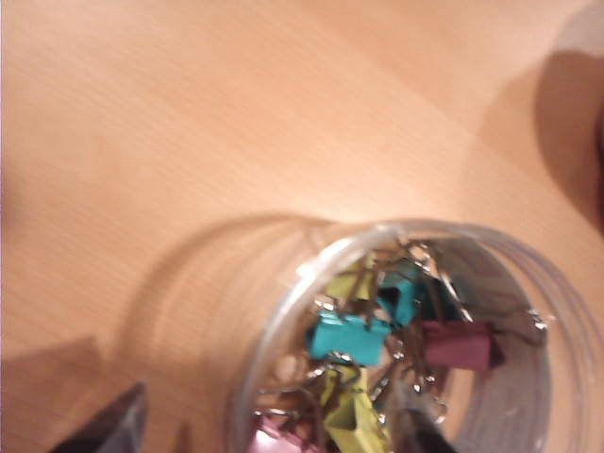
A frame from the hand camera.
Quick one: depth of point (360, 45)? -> 16.3 centimetres
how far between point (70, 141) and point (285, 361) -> 9.8 centimetres
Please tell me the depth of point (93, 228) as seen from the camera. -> 13.4 centimetres
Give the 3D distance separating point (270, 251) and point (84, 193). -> 6.1 centimetres
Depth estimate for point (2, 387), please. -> 12.5 centimetres
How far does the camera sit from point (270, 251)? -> 15.0 centimetres
